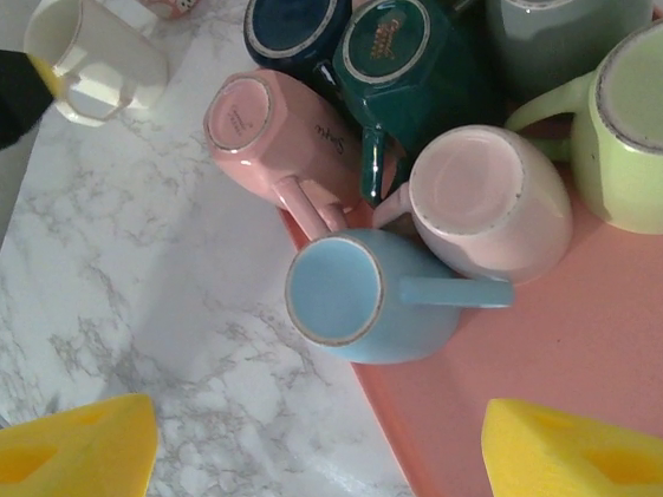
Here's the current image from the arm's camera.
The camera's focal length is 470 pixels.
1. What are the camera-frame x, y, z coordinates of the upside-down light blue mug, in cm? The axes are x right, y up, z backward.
(2.6, -2.6, -22.3)
